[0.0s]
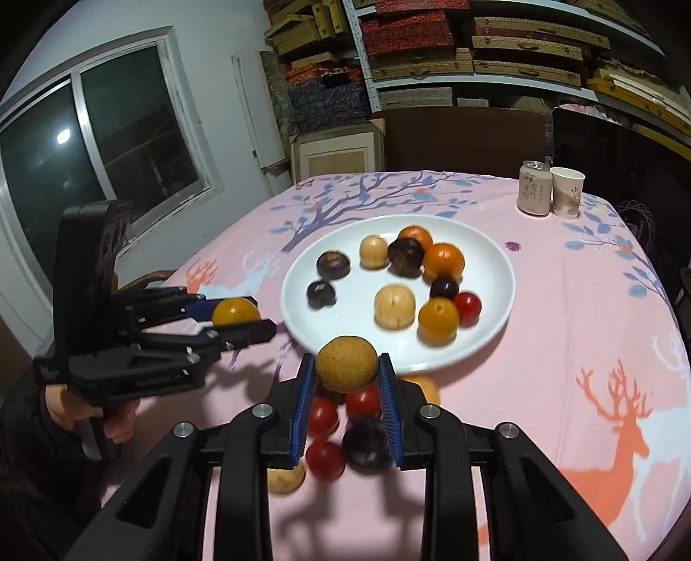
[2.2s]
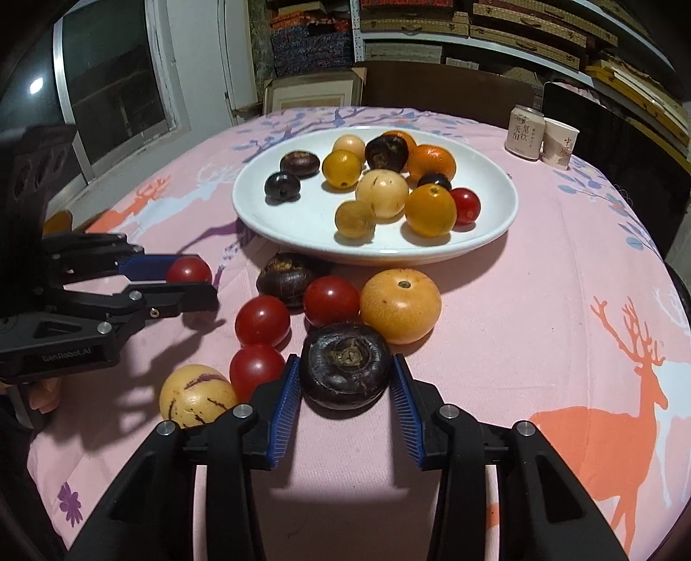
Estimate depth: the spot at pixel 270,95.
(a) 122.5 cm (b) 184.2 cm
(a) 122.5 cm
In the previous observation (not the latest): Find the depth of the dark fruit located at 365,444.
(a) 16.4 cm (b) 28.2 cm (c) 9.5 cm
(a) 16.4 cm
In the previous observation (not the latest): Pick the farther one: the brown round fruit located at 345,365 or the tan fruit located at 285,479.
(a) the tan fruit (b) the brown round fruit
(a) the tan fruit
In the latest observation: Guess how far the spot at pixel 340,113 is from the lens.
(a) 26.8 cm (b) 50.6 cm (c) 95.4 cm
(b) 50.6 cm
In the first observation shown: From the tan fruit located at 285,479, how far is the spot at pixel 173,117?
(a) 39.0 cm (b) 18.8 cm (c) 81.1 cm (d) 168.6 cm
(d) 168.6 cm
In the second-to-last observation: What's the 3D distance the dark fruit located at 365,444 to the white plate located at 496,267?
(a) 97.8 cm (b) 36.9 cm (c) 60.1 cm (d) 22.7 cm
(d) 22.7 cm
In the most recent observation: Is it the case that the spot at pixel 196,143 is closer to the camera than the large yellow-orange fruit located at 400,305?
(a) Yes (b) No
(b) No
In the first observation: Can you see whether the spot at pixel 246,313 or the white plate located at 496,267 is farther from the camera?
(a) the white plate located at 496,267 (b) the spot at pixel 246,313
(a) the white plate located at 496,267
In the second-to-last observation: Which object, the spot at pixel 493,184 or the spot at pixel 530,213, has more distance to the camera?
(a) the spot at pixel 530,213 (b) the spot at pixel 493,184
(b) the spot at pixel 493,184
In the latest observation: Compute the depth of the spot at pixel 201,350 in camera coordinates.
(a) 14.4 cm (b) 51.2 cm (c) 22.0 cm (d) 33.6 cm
(a) 14.4 cm
